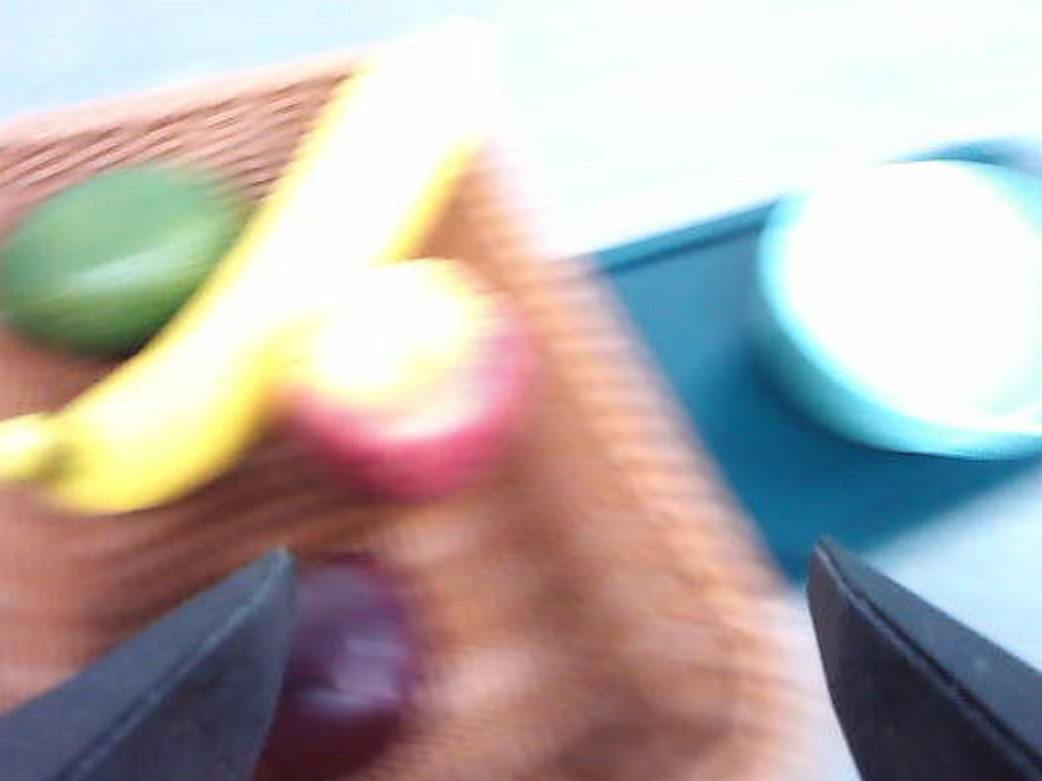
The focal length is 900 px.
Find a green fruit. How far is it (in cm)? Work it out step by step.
Location: (108, 258)
Opposite edges: (34, 337), (184, 170)
Apparent size = √((184 − 34)² + (337 − 170)²) = 224 px
Physical size ≈ 7.3 cm
Depth = focal length × physical size ÷ apparent size = 900 × 7.3 ÷ 224 = 29.3 cm
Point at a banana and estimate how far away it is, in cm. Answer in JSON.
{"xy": [170, 421], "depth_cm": 25.9}
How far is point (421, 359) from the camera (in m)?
0.263
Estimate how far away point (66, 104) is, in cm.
40.5
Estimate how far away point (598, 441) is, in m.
0.279
